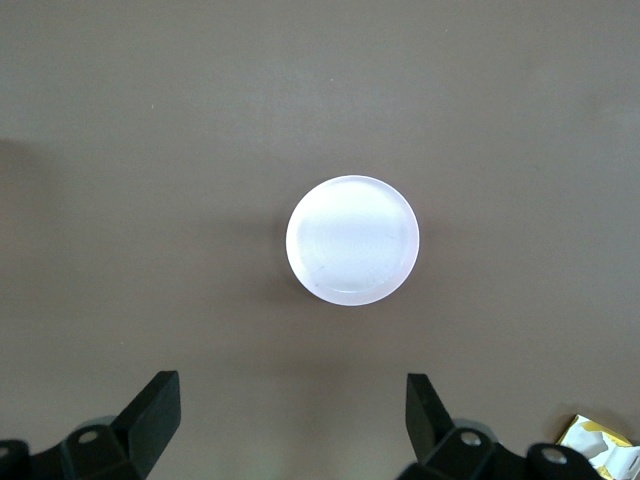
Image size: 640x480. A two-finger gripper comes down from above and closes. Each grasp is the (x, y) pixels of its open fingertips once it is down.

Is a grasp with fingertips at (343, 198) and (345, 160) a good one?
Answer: Yes

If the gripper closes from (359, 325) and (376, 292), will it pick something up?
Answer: No

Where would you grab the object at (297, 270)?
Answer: [[323, 310], [339, 276]]

